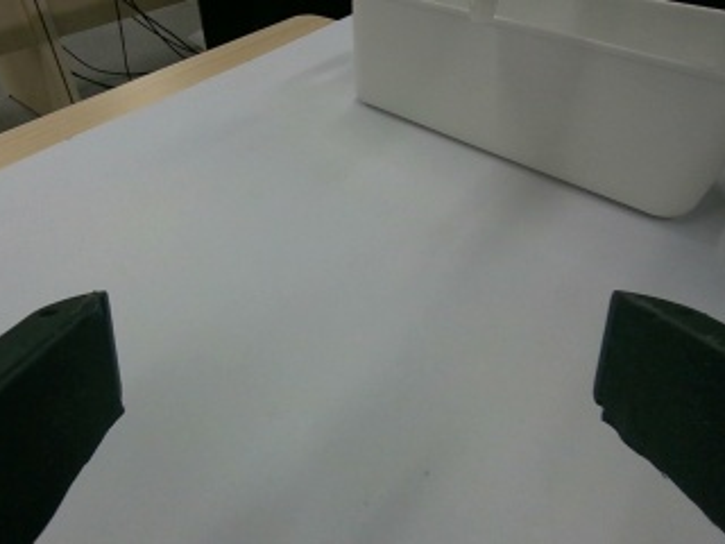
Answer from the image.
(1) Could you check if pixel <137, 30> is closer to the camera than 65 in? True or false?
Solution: False.
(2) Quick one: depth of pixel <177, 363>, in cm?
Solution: 23.1 cm.
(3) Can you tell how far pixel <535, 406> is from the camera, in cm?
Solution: 23.2 cm.
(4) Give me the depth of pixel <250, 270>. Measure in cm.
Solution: 27.9 cm.
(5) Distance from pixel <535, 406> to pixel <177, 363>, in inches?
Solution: 6.7 in.
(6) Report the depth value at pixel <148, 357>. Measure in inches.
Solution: 9.1 in.
